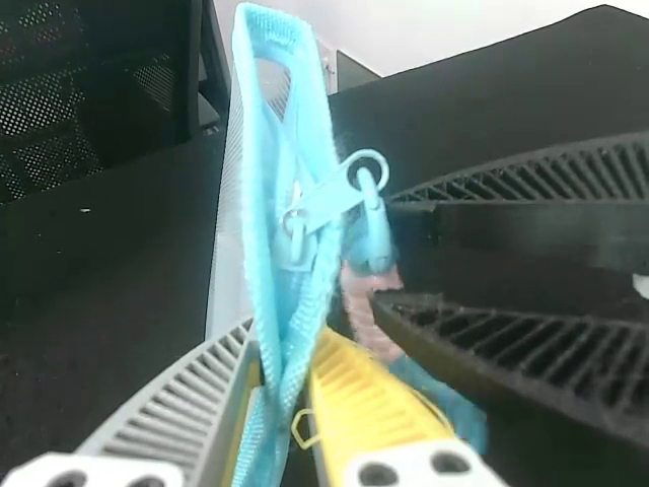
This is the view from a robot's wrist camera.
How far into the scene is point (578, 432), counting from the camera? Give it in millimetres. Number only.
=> 80
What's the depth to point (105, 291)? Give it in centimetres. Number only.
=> 37.5
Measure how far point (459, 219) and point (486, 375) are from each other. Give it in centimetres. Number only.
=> 4.6
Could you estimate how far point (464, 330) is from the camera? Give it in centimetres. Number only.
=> 10.0
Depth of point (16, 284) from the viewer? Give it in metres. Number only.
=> 0.393
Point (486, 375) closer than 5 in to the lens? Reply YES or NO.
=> YES
